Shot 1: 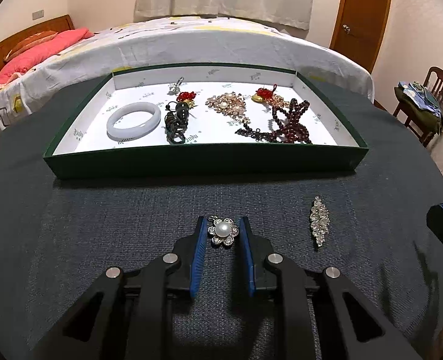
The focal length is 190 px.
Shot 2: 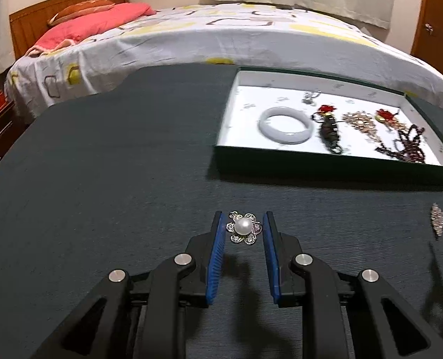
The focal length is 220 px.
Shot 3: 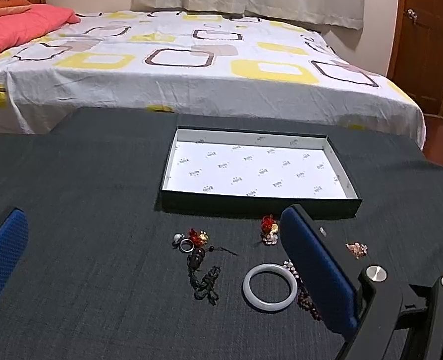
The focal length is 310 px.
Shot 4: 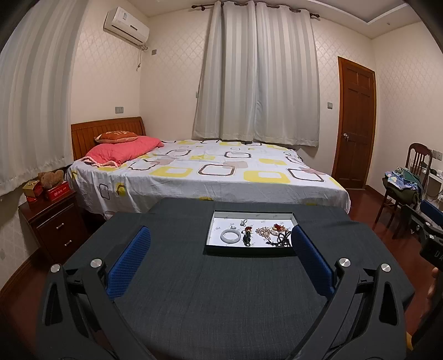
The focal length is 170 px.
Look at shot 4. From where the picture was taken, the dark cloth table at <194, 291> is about 36 cm away.
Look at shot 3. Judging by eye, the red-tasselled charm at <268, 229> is 44 cm from the camera.
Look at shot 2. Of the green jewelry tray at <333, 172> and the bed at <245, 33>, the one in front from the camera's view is the green jewelry tray.
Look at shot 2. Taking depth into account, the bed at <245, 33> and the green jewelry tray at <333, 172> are 46 cm apart.
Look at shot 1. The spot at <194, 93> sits 23 cm from the camera.
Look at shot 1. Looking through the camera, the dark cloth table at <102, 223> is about 12 cm away.
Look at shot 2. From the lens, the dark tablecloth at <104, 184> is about 21 cm away.
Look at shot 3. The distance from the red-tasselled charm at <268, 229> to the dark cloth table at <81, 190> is 30 cm.
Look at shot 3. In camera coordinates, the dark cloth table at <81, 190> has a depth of 47 cm.
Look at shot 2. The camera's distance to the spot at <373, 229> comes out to 16 cm.
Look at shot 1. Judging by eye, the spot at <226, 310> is 10 cm from the camera.
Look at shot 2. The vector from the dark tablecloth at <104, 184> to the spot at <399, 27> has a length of 240 cm.
